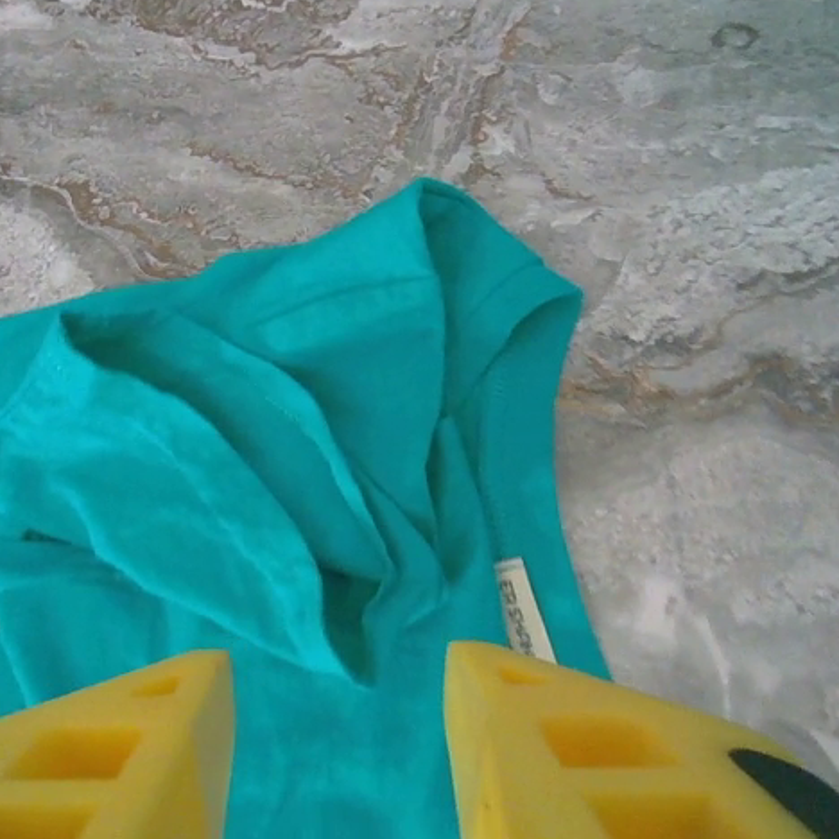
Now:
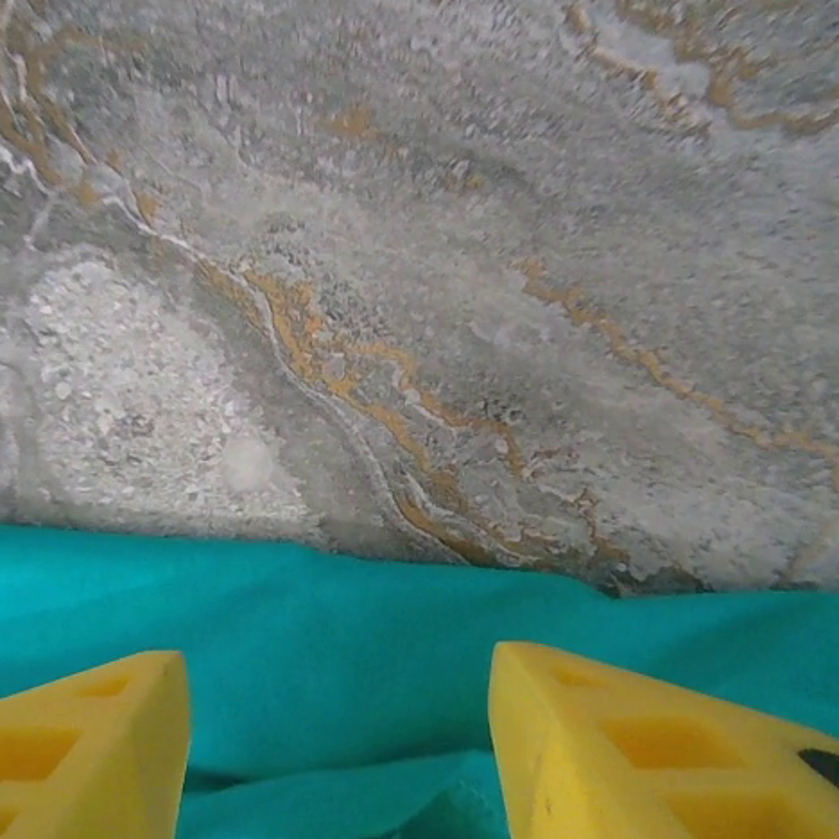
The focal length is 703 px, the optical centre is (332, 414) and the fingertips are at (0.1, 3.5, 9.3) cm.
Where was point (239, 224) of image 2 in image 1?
[53, 163]
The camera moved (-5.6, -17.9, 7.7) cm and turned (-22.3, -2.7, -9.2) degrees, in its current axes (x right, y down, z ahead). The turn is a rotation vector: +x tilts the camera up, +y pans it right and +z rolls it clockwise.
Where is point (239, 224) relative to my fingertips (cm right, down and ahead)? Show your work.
Match in image 1: (53, 163)
Lens distortion: small
Corrected for the turn = (53, 163) rotated by (22.3, 2.7, 9.2) degrees = (100, -263)
Shift in y = -263 - 224 = -487 px
Pixels from centre = -263 - 414 = -677 px
Depth = (focal length × move down - pixels from centre × move ahead) / shift = (703 × (-17.9) - (-677) × 7.7) / (-487) = (-12583.7 - (-5212.9)) / (-487) = -7370.8 / (-487) = 15.1 cm
Right of the camera = (x - centre x) × depth / focal length = (239 - 332) × 15.1 / 703 = -2.0 cm
Down from the camera = (y - centre y) × depth / focal length = (224 - 414) × 15.1 / 703 = -4.1 cm
From the fingertips = (right, down, depth) - fingertips = (-2.0, -4.1, 15.1) - (0.1, 3.5, 9.3) = (-2.1, -7.6, 5.8) cm
Is that point where the fingertips would close? no
